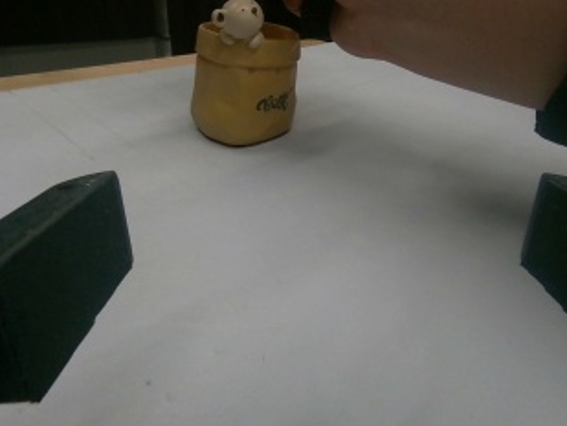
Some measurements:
* **range to the point at <268, 393>:** 0.149 m
* **the yellow pot at <244, 79> observed depth:** 0.282 m
* **d_depth(the point at <120, 81>, the point at <175, 156>):** 0.114 m
* **nearest pick (the point at <213, 223>, the point at <189, 30>):** The point at <213, 223>
* **far object the point at <30, 219> vs the point at <237, 392>:** The point at <237, 392>
